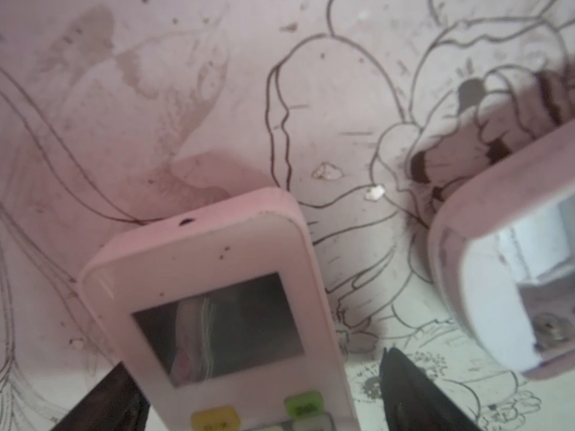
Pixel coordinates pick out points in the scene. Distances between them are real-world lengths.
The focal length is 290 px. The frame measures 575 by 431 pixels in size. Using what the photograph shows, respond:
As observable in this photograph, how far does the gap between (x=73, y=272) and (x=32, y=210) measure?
2.0 centimetres

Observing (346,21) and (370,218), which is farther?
(370,218)

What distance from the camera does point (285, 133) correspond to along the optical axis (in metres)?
0.071

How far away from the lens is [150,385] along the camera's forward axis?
80 mm

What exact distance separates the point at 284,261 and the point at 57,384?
3.84 inches

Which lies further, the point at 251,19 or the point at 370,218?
the point at 370,218

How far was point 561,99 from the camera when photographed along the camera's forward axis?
0.073 metres

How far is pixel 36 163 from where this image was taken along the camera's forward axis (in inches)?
2.66

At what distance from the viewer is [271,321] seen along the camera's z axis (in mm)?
75

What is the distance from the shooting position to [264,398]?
8.6 centimetres

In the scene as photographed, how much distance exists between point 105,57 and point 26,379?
107 mm

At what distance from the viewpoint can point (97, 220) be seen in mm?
76

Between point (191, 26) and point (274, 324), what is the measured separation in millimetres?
68

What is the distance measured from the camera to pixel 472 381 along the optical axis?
11.4cm

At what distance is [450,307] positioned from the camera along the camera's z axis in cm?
8.3

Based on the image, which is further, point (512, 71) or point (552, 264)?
point (552, 264)

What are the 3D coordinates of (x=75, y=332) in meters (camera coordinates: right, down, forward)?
(-0.068, 0.035, 0.090)

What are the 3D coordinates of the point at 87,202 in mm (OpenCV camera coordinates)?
(-53, -3, 73)

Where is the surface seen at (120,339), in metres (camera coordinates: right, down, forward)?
(-0.042, 0.029, 0.072)

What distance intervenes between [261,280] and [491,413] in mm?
115

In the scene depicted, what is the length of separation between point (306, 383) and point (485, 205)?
0.205 ft
